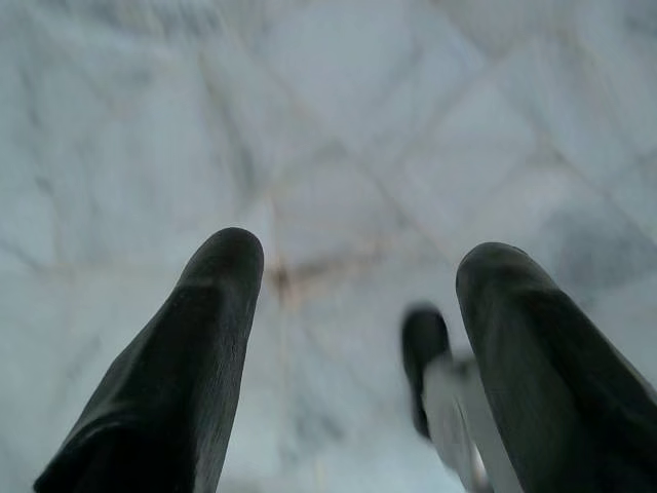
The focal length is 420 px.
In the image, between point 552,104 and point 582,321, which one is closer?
point 582,321

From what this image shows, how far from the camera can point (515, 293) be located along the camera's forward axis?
77 millimetres

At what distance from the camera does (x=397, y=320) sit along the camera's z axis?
2.042 ft

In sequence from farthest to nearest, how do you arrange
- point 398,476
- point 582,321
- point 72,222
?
point 72,222, point 398,476, point 582,321

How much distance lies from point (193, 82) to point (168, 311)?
748 mm

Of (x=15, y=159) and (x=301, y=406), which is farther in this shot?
(x=15, y=159)

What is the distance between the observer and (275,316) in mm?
637

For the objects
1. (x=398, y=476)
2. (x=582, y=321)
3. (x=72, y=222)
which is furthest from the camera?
(x=72, y=222)

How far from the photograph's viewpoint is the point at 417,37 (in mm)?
683

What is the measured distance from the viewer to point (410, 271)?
63.3 centimetres

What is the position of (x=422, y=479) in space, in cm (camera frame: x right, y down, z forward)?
(13.0, 32.9, 58.9)

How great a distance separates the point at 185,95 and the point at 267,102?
0.154m

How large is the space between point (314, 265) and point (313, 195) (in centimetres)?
11.1

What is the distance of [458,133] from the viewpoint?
0.657 metres

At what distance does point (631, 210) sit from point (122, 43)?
930 millimetres

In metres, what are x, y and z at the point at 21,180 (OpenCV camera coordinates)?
(-0.595, -0.130, 0.794)

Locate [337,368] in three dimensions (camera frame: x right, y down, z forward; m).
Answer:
(0.009, 0.179, 0.619)

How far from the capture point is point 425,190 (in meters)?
0.649

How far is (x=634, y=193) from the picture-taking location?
613 millimetres

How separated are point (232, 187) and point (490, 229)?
411 mm

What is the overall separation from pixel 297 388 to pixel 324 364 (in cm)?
5.5

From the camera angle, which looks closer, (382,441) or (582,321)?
(582,321)

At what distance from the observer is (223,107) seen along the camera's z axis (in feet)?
2.301
